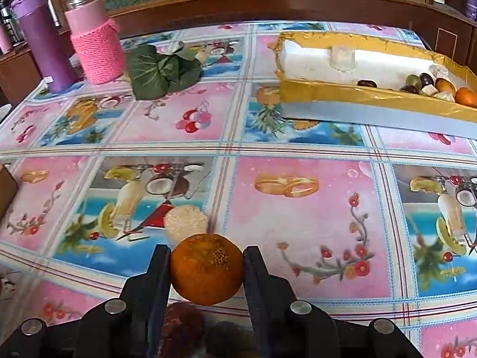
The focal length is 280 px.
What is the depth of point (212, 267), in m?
0.103
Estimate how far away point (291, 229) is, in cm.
19.8
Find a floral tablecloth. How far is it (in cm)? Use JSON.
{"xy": [300, 148], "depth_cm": 25.4}
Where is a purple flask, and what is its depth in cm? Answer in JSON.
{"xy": [42, 37], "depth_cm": 40.4}
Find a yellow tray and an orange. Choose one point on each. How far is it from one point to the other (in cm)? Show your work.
Yellow tray: pixel (383, 102), depth ~ 22.6 cm
Orange: pixel (207, 268), depth ~ 10.3 cm
Difference across the image ~ 20.5 cm
Depth difference = 22.6 - 10.3 = 12.3 cm
Total distance = sqrt(difference across the image**2 + depth difference**2) = sqrt(20.5**2 + 12.3**2) = 23.9 cm
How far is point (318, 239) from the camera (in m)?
0.188
